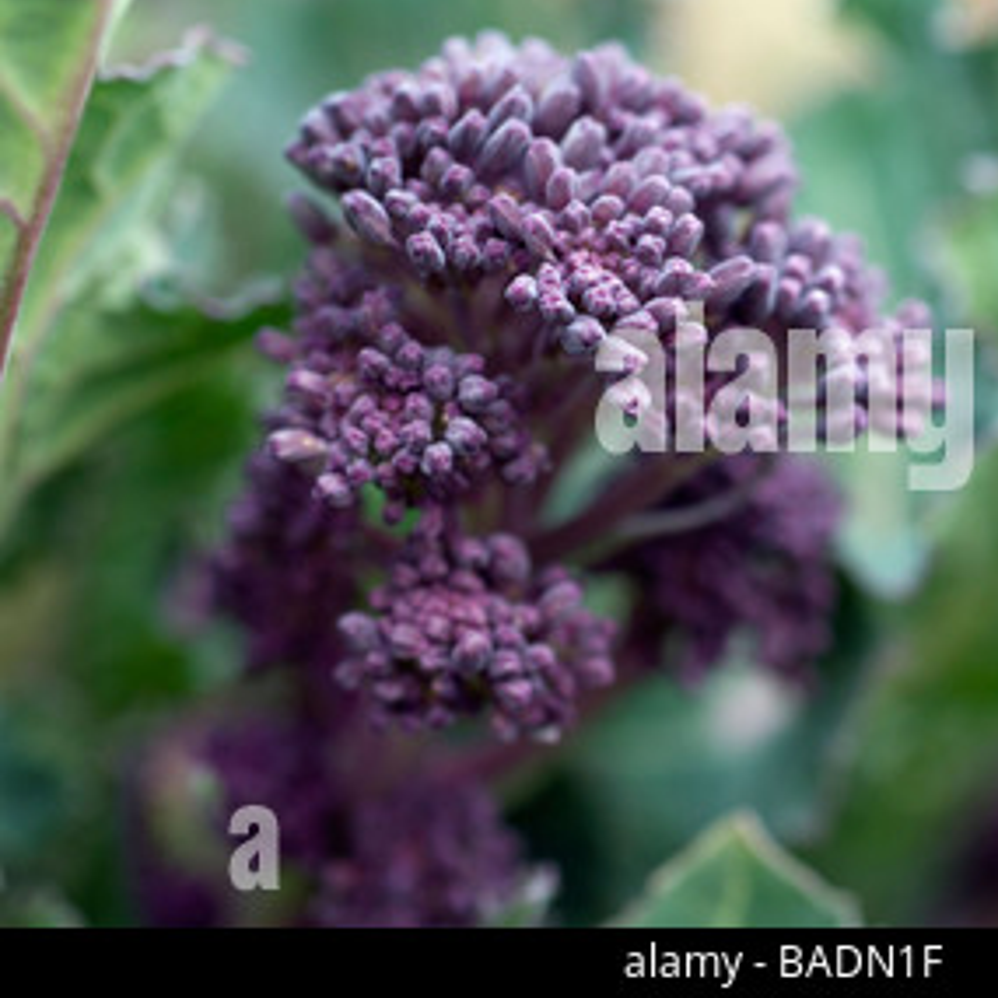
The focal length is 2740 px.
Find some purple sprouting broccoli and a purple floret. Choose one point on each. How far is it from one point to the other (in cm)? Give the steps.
Purple sprouting broccoli: at (506, 456), depth ≈ 28.0 cm
Purple floret: at (477, 639), depth ≈ 28.0 cm
Gap across the image ≈ 1.9 cm
Depth gap = 28.0 - 28.0 = 0.0 cm
Total distance = √(gap across the image² + depth gap²) = √(1.9² + 0.0²) = 1.9 cm
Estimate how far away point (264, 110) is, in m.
0.472
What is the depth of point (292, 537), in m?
0.307
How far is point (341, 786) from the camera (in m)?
0.328
